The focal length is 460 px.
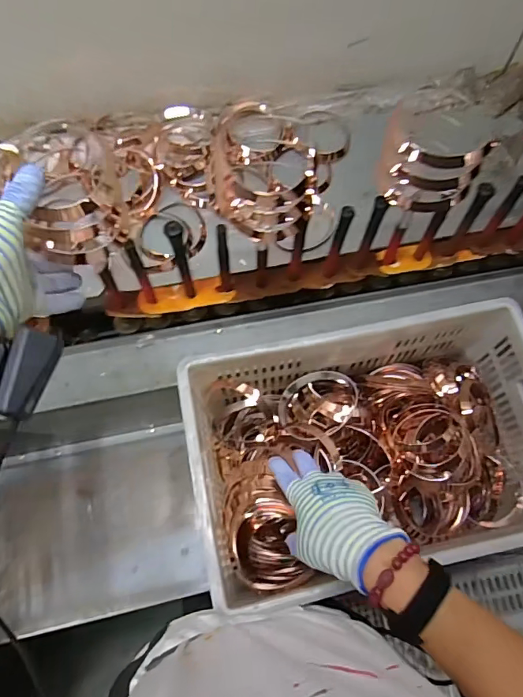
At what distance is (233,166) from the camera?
81.0 centimetres

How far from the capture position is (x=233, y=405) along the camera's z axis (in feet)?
2.31

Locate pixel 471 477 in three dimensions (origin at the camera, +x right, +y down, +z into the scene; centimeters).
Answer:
(28.5, 17.6, 59.3)

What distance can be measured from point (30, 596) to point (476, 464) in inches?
27.68

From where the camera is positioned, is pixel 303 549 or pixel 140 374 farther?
pixel 140 374

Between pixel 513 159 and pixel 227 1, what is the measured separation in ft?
1.84

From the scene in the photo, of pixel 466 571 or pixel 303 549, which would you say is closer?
pixel 303 549

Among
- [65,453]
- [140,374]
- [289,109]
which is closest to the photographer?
[140,374]

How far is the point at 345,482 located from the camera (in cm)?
48.4

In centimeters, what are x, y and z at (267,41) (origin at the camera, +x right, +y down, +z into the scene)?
(1.5, -53.4, 86.0)

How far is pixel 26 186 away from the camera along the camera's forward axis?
1.397ft

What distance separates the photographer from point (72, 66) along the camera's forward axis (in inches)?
33.51

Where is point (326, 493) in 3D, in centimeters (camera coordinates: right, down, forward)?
(6.8, 15.0, 46.1)

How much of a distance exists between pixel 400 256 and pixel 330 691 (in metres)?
0.61

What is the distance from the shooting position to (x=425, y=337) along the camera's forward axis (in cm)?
65.0

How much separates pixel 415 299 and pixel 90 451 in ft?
1.93

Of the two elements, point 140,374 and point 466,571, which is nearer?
point 140,374

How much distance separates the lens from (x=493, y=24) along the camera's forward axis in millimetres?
780

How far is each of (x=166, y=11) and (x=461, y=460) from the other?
2.868 feet

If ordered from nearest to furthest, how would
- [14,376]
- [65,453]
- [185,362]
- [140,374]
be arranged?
1. [14,376]
2. [185,362]
3. [140,374]
4. [65,453]

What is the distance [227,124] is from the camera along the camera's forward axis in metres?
0.82

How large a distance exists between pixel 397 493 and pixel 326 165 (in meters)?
0.55

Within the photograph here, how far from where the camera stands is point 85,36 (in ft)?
2.77
